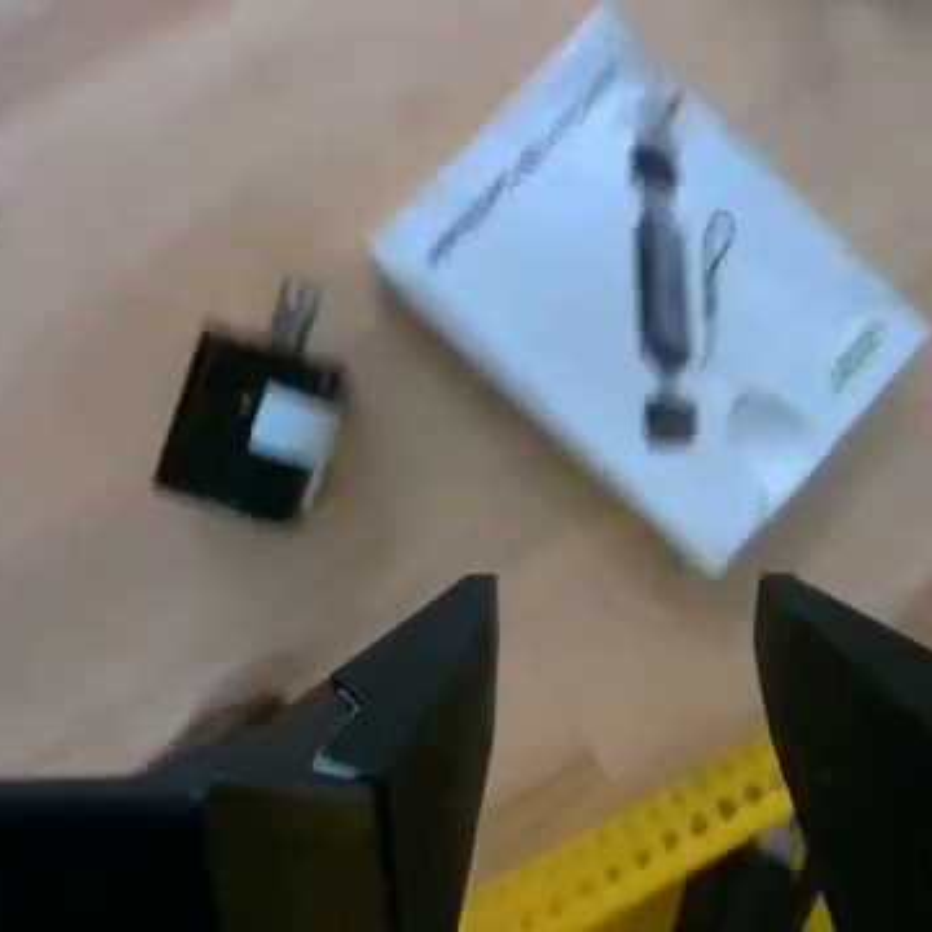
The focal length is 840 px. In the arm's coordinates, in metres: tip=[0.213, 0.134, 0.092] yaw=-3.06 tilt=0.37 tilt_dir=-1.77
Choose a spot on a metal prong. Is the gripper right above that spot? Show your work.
Metal prong: pixel (299, 296)
Going straight down, the gripper lands at: (561, 549)
Error right in the picture ≈ -0.067 m
Error up in the picture ≈ 0.066 m
Picture right, in the arm's axes = (cos(yaw), sin(yaw)) = (cos(-3.06), sin(-3.06)) = (-0.997, -0.082)
Picture up, in the arm's axes = (-sin(yaw), cos(yaw)) = (0.082, -0.997)
Move = error right · picture right + error up · picture up = -0.067 · (-0.997, -0.082) + 0.066 · (0.082, -0.997) = (0.072, -0.060) m
Goal = tip + move = (0.213, 0.134) + (0.072, -0.060) = (0.285, 0.074) m
Length of the move = √(0.072² + (-0.060)²) = 0.094 m
Lined up (within 0.02 m)? 0.094 ≥ 0.02, so no
